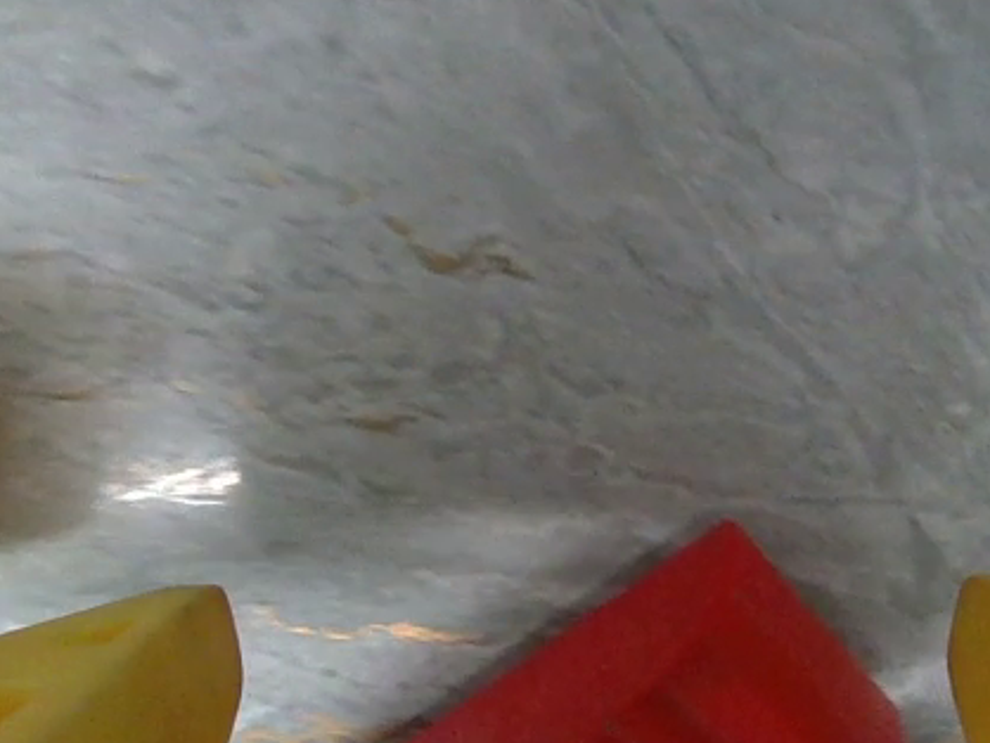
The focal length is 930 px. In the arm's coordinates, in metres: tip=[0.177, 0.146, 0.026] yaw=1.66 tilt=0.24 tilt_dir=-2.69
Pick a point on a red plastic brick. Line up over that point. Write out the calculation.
Red plastic brick: pixel (702, 656)
Spot straight below the gripper: (603, 570)
Gap right in the image ≈ 0.011 m
Gap up in the image ≈ -0.002 m
Image right, in the arm's axes = (cos(yaw), sin(yaw)) = (cos(1.66), sin(1.66)) = (-0.089, 0.996)
Image up, in the arm's axes = (-sin(yaw), cos(yaw)) = (-0.996, -0.089)
Move = gap right × image right + gap up × image up = 0.011 × (-0.089, 0.996) + (-0.002) × (-0.996, -0.089) = (0.001, 0.011) m
Target = tip + move = (0.177, 0.146) + (0.001, 0.011) = (0.178, 0.157) m
Length of the move = √(0.001² + 0.011²) = 0.011 m
Lined up before the move (within 0.02 m)? 0.011 < 0.02, so yes
